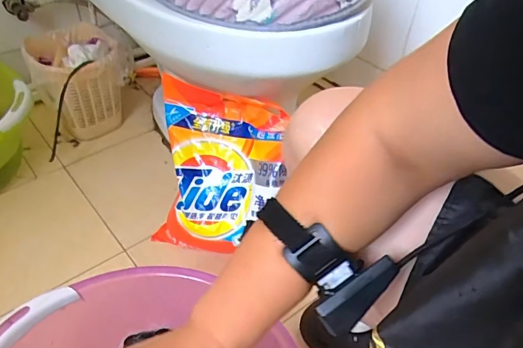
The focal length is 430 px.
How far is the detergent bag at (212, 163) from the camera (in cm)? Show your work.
Edges: (220, 93), (221, 253)
Physical size ≈ 28.0 cm
Size in the image = sqrt((221 - 220)^2 + (253 - 93)^2) = 160 px
Distance from the camera = focal length * physical size / size in the image = 430 * 28.0 / 160 = 75.2 cm
